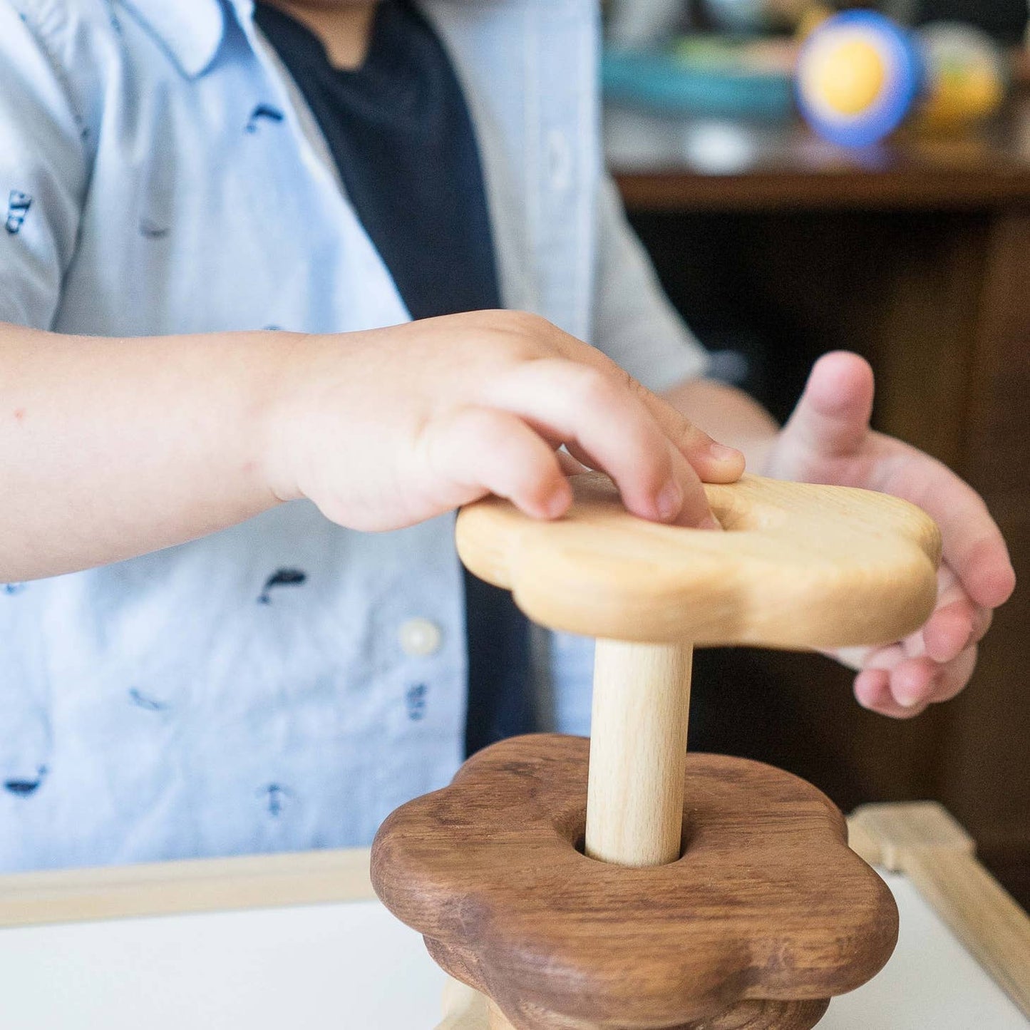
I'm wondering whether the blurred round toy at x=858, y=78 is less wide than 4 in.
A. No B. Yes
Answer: B. Yes
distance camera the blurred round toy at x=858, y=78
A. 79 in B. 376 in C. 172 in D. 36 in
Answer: D. 36 in
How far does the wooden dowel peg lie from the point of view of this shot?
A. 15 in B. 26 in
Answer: A. 15 in
